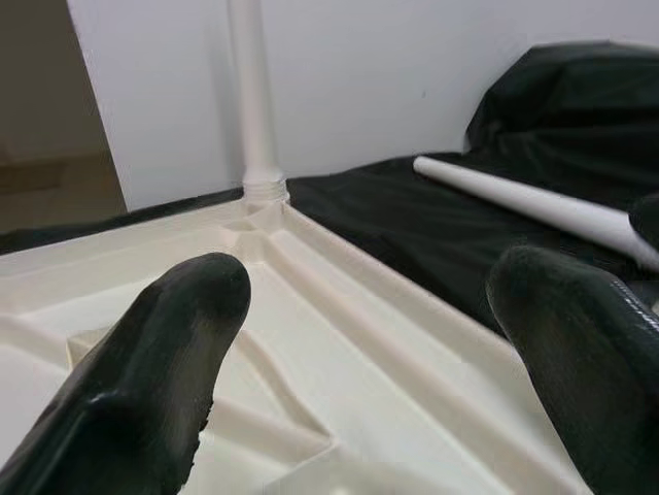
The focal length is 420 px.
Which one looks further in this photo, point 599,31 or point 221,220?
point 599,31

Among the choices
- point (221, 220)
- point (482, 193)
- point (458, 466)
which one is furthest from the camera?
point (482, 193)

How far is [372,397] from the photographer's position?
26.1 centimetres

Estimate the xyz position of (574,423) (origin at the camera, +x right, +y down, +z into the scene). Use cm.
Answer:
(4.2, 3.1, 7.4)

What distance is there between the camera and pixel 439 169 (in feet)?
2.337

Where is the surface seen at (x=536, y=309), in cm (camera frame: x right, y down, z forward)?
(4.0, 1.2, 8.3)

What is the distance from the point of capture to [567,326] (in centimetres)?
7.3

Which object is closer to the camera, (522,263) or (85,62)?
(522,263)

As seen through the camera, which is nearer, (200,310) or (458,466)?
(200,310)

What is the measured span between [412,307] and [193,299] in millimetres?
268

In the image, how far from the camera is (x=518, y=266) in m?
0.092

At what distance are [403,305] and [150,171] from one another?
1.306 feet

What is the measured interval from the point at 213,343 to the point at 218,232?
374 millimetres

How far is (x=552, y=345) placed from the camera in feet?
0.259

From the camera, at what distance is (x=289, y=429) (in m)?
0.247

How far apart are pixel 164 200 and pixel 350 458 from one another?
46.0 centimetres

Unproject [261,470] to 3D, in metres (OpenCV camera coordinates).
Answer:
(-0.039, 0.119, 0.223)

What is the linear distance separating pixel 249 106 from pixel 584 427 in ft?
1.716

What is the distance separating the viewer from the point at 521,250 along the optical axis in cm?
9.4

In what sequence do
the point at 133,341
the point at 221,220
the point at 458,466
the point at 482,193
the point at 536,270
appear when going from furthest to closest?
the point at 482,193, the point at 221,220, the point at 458,466, the point at 536,270, the point at 133,341

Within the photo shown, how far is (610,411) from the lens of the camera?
0.214 feet

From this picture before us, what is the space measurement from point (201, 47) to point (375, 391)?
47.3 centimetres

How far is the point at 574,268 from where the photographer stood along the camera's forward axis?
3.12 inches
